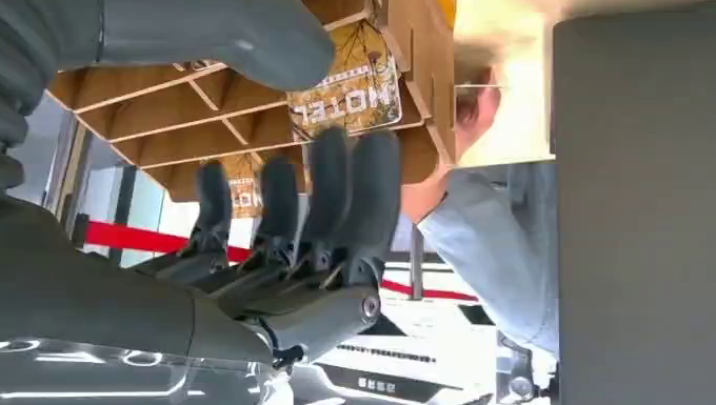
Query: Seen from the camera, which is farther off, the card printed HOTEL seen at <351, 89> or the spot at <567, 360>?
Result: The spot at <567, 360>
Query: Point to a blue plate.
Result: Can't see any blue plate
